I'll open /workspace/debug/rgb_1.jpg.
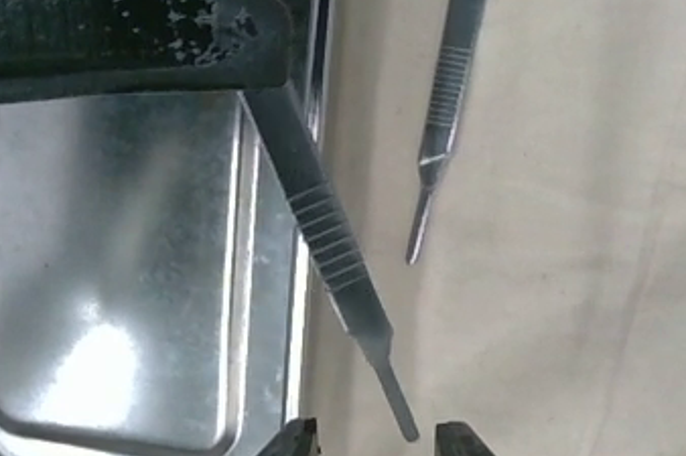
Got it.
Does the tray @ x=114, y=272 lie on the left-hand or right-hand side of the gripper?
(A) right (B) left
B
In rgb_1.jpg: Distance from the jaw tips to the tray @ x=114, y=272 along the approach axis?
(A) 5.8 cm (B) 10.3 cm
B
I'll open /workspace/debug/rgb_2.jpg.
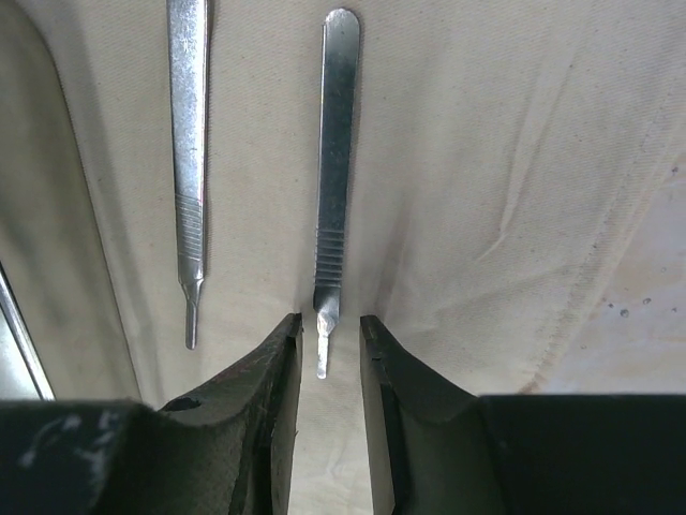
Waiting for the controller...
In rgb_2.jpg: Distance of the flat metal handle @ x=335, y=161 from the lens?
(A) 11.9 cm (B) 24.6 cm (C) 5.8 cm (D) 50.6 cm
A
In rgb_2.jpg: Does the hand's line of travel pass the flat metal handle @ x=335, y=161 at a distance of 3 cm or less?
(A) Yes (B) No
B
